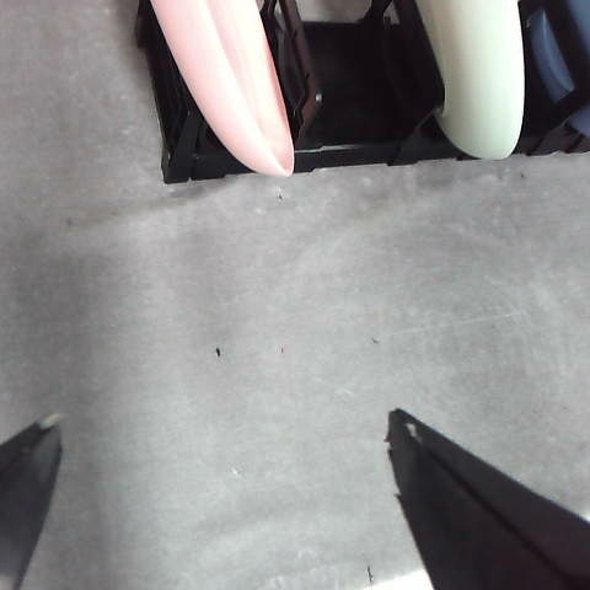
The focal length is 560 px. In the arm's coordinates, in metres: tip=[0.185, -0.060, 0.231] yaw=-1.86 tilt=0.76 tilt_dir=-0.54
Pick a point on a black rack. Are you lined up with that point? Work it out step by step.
Black rack: pixel (361, 86)
Spot straight below the gripper: (141, 483)
Gap right in the image ≈ 0.148 m
Gap up in the image ≈ 0.282 m
Image right, in the arm's axes = (cos(yaw), sin(yaw)) = (cos(-1.86), sin(-1.86)) = (-0.285, -0.958)
Image up, in the arm's axes = (-sin(yaw), cos(yaw)) = (0.958, -0.285)
Move = gap right × image right + gap up × image up = 0.148 × (-0.285, -0.958) + 0.282 × (0.958, -0.285) = (0.228, -0.222) m
Goal = tip + move = (0.185, -0.060) + (0.228, -0.222) = (0.413, -0.282) m
Distance to move = √(0.228² + (-0.222)²) = 0.318 m
Lined up (within 0.02 m)? 0.318 ≥ 0.02, so no
